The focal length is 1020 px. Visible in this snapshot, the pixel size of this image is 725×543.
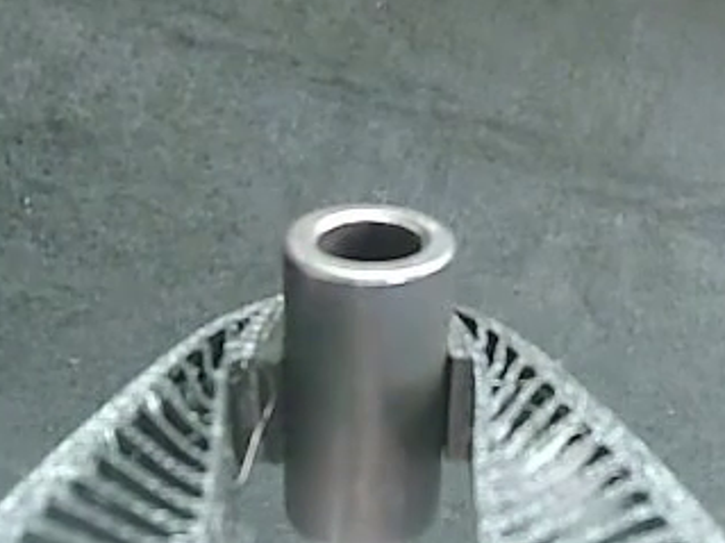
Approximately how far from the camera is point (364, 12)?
0.271 metres

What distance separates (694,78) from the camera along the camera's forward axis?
11.73 inches

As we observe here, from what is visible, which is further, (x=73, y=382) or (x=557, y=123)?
(x=557, y=123)

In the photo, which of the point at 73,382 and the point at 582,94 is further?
the point at 582,94

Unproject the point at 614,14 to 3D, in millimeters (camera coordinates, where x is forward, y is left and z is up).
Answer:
(296, -75, 76)

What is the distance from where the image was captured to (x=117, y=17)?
0.250 metres

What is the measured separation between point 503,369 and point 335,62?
0.162m

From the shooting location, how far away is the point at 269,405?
0.403 feet

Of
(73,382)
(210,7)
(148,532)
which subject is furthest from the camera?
(210,7)

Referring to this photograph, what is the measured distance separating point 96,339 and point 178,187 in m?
0.040

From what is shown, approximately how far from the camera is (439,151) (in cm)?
26.6

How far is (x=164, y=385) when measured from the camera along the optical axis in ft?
0.367

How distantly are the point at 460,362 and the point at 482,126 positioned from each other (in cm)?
16.0

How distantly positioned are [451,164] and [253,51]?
5.9 centimetres

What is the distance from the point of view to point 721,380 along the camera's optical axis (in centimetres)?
27.1

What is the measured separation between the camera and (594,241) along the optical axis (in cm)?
27.2

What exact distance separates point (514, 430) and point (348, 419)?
0.072 ft

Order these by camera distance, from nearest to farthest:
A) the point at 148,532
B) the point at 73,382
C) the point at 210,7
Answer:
the point at 148,532
the point at 73,382
the point at 210,7

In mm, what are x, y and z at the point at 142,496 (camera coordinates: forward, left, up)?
(97, 20, -20)

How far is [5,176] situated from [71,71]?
3.0 cm

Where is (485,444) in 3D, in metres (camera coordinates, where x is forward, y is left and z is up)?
(0.105, -0.012, -0.017)

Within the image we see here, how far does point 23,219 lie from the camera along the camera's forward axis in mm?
231
